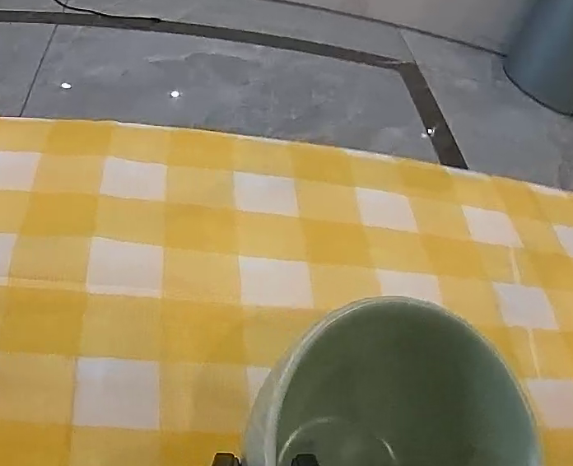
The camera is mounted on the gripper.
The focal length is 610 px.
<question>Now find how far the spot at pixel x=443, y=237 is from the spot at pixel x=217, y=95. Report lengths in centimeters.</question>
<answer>80.8</answer>
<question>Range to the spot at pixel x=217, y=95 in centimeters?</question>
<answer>105.7</answer>
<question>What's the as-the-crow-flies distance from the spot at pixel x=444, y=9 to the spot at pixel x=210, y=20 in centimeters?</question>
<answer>59.7</answer>
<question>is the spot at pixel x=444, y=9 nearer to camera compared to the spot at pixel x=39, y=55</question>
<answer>No</answer>
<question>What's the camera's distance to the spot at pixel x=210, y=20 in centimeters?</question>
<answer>125.1</answer>
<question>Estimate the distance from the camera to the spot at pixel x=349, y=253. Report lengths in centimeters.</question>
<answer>28.5</answer>
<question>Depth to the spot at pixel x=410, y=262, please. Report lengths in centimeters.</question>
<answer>29.2</answer>
